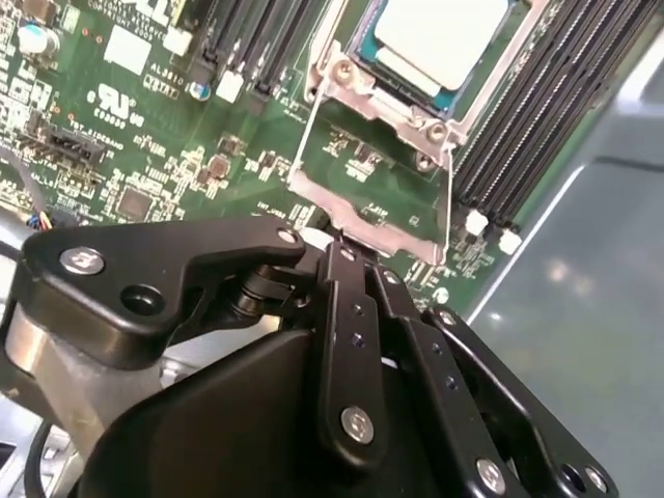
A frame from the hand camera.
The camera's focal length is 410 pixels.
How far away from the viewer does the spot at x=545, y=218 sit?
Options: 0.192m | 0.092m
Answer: 0.192m
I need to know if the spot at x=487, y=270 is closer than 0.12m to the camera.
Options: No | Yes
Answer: No
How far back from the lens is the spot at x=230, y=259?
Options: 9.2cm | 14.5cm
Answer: 9.2cm
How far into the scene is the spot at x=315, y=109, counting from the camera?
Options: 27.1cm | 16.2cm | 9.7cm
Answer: 16.2cm
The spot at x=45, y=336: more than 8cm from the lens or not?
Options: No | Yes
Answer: No
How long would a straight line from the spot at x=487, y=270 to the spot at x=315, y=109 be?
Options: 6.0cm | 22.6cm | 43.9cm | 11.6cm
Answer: 11.6cm
